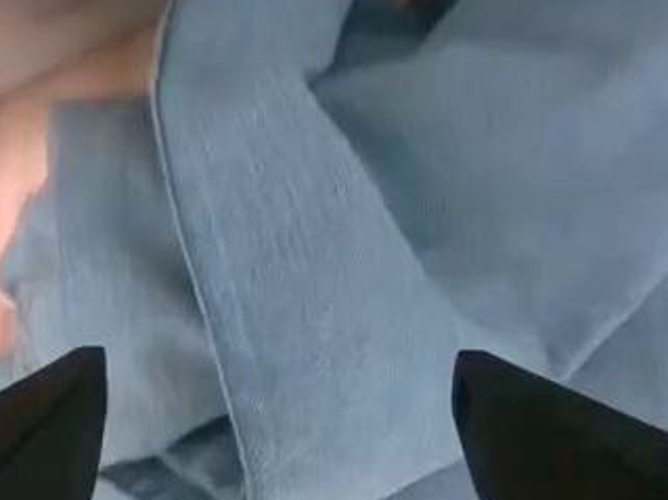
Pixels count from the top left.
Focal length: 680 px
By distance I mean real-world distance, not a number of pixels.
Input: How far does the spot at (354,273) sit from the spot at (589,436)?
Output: About 0.087 m
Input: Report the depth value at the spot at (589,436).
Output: About 0.078 m
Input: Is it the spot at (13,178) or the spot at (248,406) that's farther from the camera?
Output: The spot at (13,178)
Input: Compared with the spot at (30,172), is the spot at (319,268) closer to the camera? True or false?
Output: True
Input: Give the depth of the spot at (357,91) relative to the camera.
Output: About 0.191 m
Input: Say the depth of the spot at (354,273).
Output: About 0.161 m
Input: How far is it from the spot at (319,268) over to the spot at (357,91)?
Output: About 0.059 m
